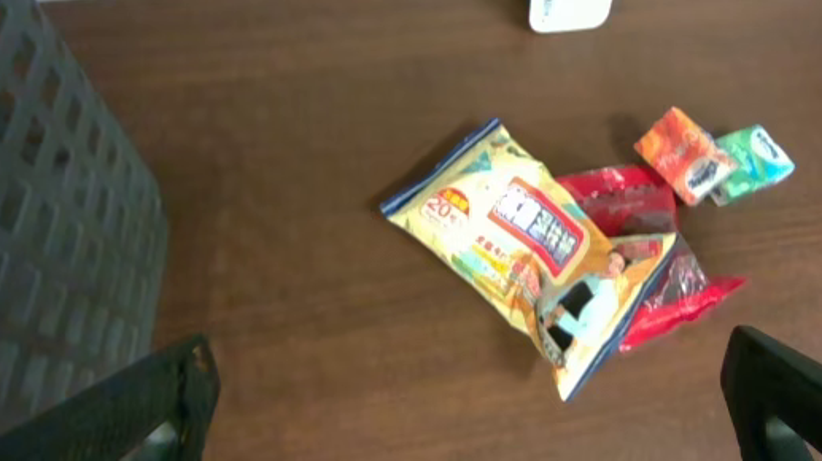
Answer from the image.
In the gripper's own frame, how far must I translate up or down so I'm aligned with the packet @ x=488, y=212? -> down by 13.4 cm
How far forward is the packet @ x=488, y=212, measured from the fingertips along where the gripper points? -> 28.5 cm
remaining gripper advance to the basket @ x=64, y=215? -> 16.8 cm
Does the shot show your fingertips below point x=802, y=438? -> no
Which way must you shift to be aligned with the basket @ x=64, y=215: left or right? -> left
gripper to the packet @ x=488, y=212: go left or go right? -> right
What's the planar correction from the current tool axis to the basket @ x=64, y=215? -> left by 22.1 cm and down by 6.9 cm
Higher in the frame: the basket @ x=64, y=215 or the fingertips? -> the basket @ x=64, y=215
